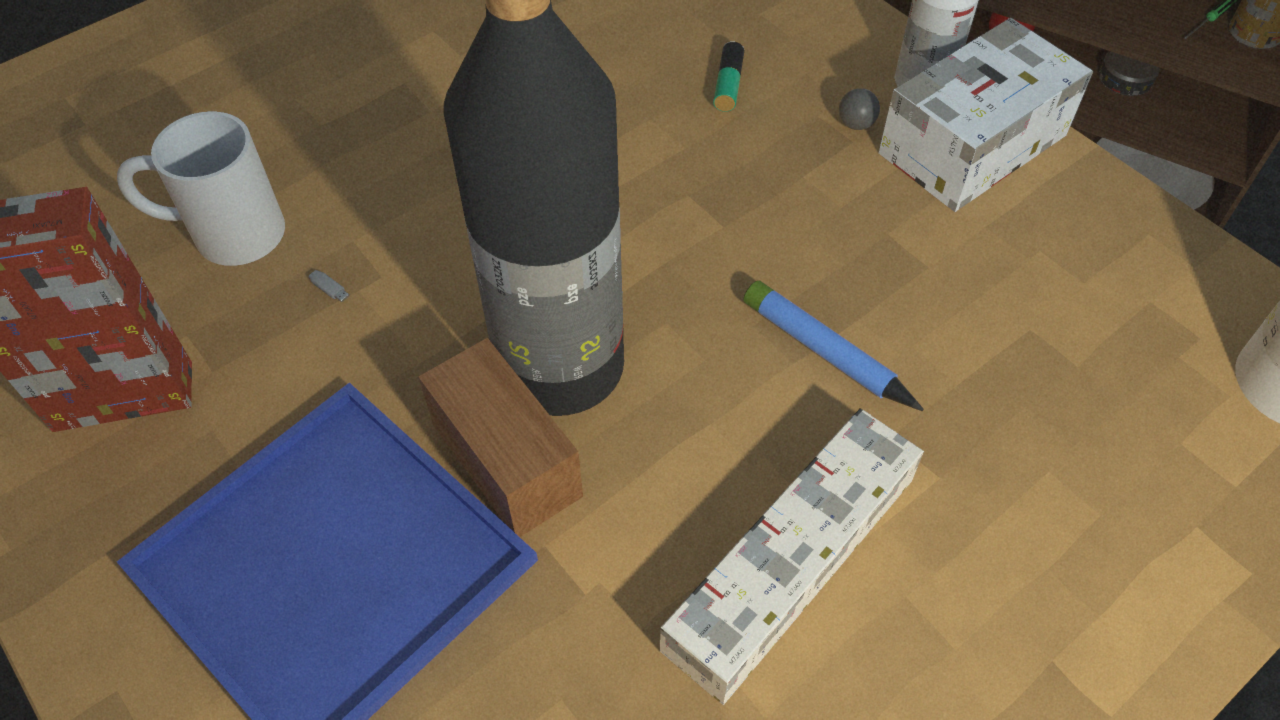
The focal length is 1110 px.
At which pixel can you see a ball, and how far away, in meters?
(859, 109), 0.856 meters

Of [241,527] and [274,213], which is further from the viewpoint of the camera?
[274,213]

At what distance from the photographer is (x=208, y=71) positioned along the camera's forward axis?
0.926 meters

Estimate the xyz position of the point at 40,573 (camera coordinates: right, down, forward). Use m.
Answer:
(-0.363, 0.129, 0.670)

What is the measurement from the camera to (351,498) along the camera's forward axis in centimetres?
69.4

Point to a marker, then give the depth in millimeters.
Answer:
(828,344), 741 millimeters

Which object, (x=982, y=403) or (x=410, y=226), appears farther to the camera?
(x=410, y=226)

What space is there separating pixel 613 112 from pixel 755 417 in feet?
0.827

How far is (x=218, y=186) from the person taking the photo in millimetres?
744

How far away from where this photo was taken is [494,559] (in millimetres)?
670

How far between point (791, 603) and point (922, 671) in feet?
0.296

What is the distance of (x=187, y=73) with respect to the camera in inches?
36.40

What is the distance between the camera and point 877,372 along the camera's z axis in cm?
72.7

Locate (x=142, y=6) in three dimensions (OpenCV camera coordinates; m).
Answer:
(-0.438, -0.311, 0.975)

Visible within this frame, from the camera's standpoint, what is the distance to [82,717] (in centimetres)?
62.1

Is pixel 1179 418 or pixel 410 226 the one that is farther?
pixel 410 226

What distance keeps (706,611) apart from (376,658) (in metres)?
0.192

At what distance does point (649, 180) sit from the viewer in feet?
2.794

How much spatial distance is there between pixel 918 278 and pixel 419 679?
43.7cm
